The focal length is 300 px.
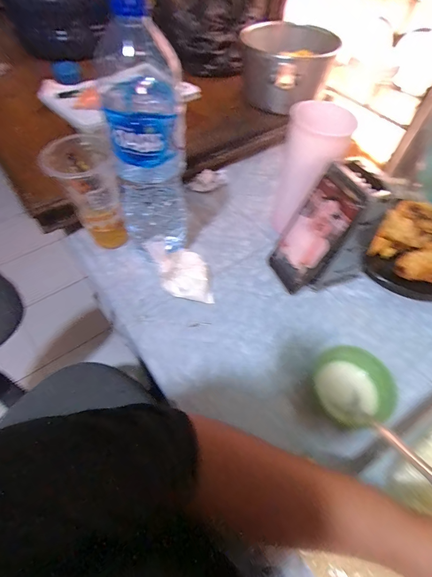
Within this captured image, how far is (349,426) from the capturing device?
13.77 inches

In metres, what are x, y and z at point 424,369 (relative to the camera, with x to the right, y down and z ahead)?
(0.284, 0.110, 0.409)

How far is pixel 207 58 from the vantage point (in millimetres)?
671

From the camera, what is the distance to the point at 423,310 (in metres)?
0.46

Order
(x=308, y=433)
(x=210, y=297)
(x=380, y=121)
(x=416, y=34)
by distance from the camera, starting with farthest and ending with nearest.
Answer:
1. (x=380, y=121)
2. (x=416, y=34)
3. (x=210, y=297)
4. (x=308, y=433)

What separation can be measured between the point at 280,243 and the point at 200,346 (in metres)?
0.20

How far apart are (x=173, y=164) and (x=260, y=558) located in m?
0.42

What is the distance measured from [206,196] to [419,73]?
45.4cm

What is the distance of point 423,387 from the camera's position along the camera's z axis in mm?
394

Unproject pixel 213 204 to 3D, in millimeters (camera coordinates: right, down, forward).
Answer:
(-5, -162, 582)

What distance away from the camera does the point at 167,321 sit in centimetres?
43.5

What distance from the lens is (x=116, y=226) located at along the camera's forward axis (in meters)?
0.48

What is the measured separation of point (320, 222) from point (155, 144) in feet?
0.75

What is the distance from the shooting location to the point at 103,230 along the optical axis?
1.563 feet

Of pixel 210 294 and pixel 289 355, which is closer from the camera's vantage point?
pixel 289 355

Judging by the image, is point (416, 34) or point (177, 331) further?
point (416, 34)

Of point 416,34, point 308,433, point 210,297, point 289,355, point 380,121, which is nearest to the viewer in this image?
point 308,433

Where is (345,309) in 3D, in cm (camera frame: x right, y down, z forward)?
(19.7, 3.1, 45.6)

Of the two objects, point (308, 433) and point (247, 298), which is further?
point (247, 298)

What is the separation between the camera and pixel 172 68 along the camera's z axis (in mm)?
310

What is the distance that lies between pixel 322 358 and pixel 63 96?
567 mm

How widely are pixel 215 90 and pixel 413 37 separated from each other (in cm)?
37.7

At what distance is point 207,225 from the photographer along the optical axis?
0.55 meters
